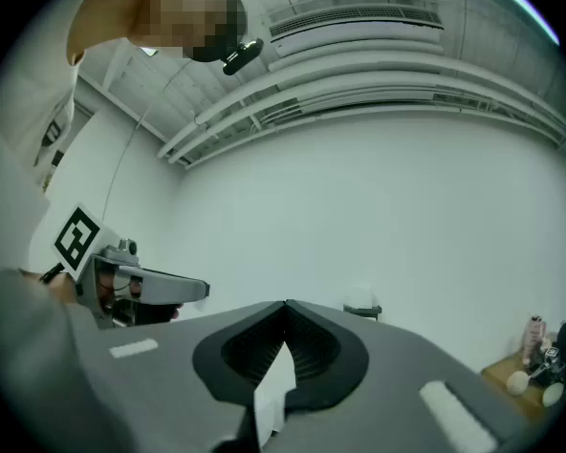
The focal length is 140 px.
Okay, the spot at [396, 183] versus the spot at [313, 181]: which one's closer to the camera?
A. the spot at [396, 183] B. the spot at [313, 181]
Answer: A
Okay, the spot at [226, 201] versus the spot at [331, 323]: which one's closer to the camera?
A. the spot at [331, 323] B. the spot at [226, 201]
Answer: A
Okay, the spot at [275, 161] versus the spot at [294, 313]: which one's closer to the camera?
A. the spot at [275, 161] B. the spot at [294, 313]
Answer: B
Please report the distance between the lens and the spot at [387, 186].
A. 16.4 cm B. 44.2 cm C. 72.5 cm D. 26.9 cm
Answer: C
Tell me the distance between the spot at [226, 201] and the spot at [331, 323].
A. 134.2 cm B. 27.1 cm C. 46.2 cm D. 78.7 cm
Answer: A
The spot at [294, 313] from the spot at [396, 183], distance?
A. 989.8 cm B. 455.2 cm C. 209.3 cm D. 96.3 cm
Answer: D
